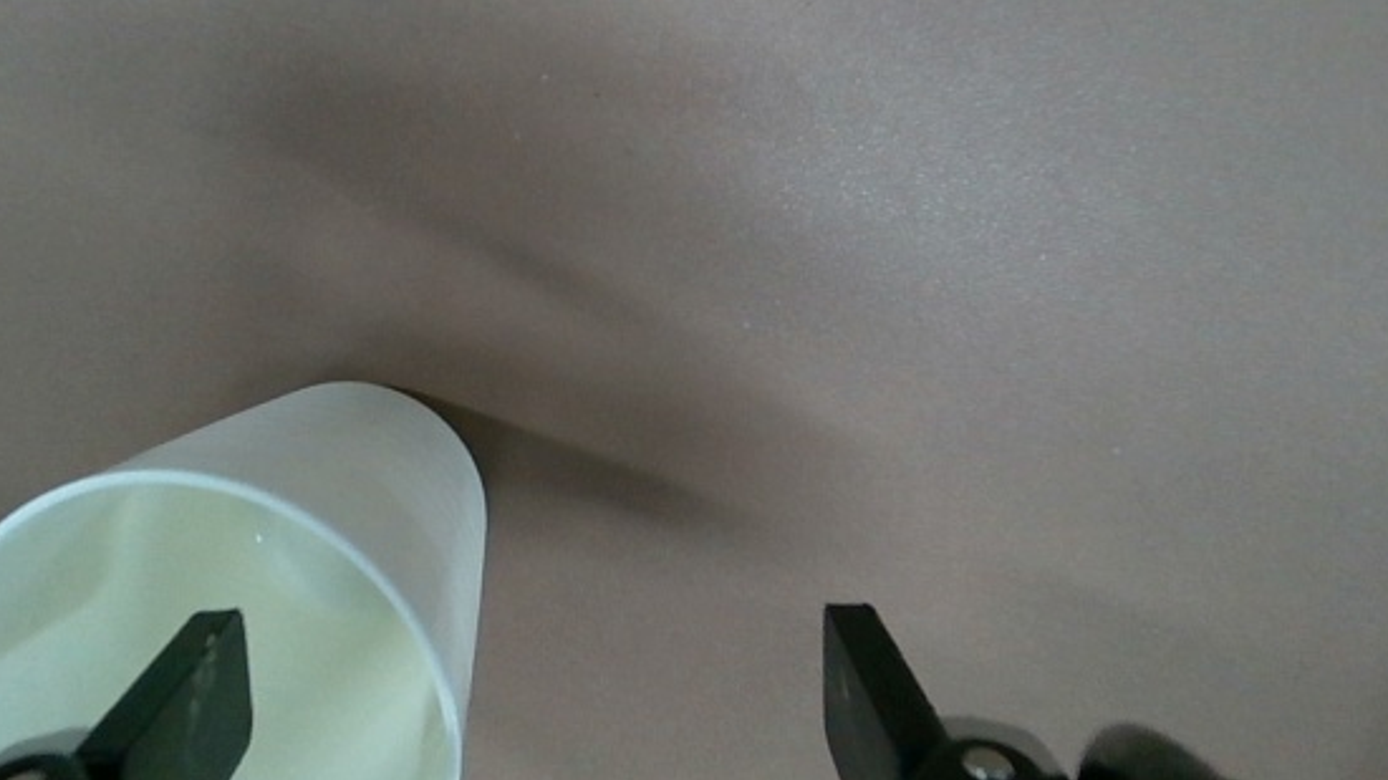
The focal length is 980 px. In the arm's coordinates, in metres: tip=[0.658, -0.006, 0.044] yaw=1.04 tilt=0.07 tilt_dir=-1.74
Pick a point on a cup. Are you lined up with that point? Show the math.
Cup: at (321, 513)
Going straight down, the gripper lands at: (560, 515)
Error right in the picture: about -0.024 m
Error up in the picture: about 0.032 m
Picture right, in the arm's axes = (cos(yaw), sin(yaw)) = (cos(1.04), sin(1.04)) = (0.506, 0.862)
Picture up, in the arm's axes = (-sin(yaw), cos(yaw)) = (-0.862, 0.506)
Move = error right * picture right + error up * picture up = -0.024 * (0.506, 0.862) + 0.032 * (-0.862, 0.506) = (-0.040, -0.004) m
Target = tip + move = (0.658, -0.006) + (-0.040, -0.004) = (0.618, -0.010) m
Distance to move = sqrt((-0.040)^2 + (-0.004)^2) = 0.040 m
Lined up (within 0.02 m)? 0.040 >= 0.02, so no
